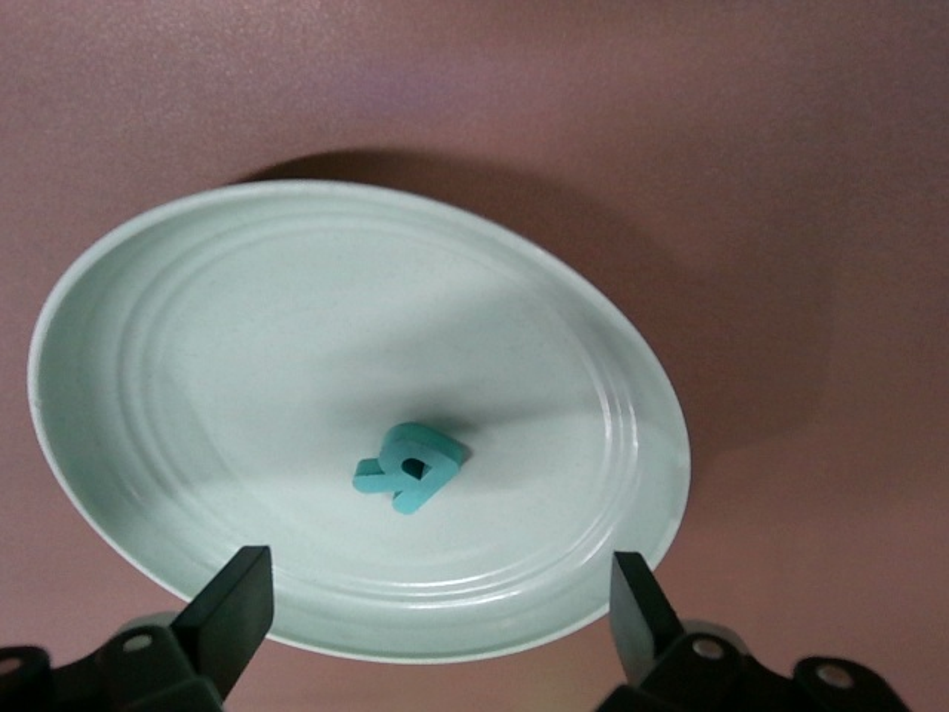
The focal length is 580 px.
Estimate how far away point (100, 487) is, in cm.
19.5
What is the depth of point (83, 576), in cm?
26.1
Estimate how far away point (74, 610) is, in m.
0.278
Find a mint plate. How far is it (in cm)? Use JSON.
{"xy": [178, 343], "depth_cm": 17.7}
